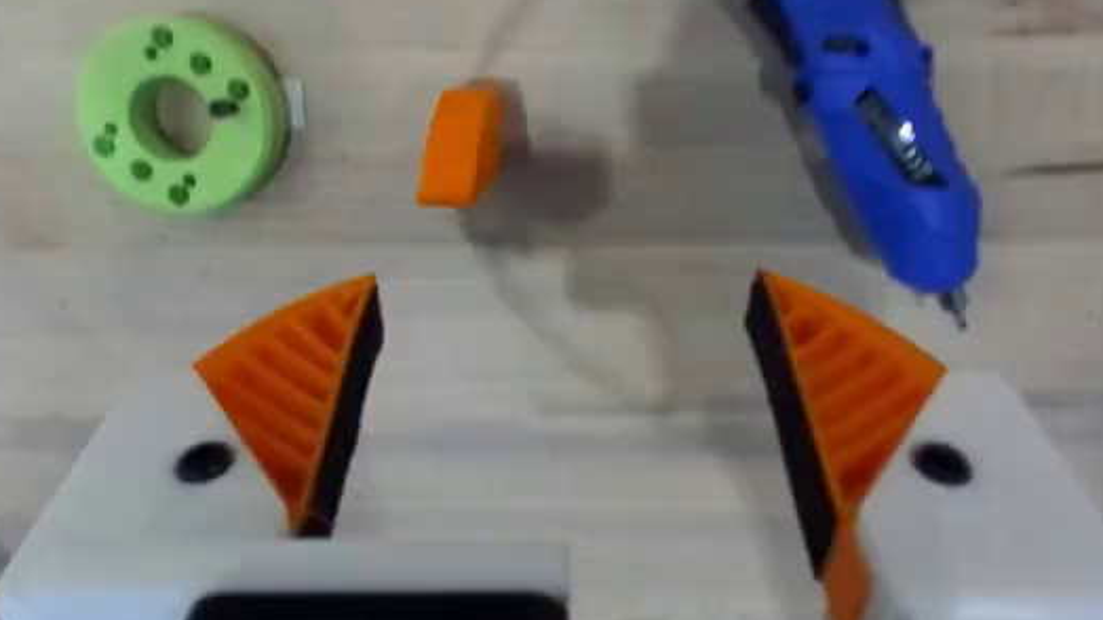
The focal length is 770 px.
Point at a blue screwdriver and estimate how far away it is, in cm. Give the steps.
Position in the image: (857, 89)
Endpoints: (814, 118), (933, 58)
Apparent span = √((933 - 814)² + (118 - 58)²) = 133 px
Physical span ≈ 5.3 cm
Depth = focal length × physical span / apparent span = 770 × 5.3 / 133 = 30.7 cm
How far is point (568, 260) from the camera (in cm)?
36.7
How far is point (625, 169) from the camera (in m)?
0.355
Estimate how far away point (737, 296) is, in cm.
36.8
